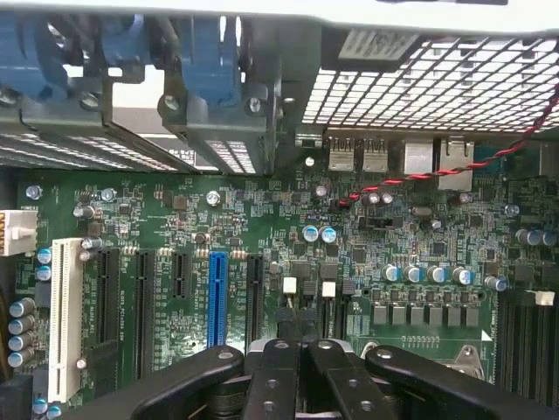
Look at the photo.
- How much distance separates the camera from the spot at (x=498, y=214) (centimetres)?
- It's roughly 19.8 cm from the lens.
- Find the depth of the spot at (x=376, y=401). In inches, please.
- 3.0 in.
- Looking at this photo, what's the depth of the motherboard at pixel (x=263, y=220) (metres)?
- Around 0.195 m.
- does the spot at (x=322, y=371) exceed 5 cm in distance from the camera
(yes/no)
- yes
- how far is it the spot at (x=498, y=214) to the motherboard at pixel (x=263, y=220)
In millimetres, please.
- ~136 mm
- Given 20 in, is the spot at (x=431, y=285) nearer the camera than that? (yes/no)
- yes
